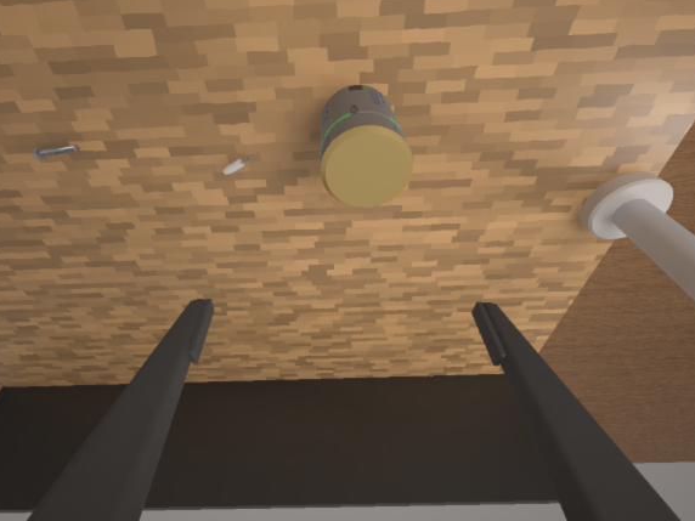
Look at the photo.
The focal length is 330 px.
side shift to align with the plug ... 10.8 centimetres left.
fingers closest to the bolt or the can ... The can.
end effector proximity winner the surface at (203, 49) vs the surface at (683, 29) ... The surface at (203, 49).
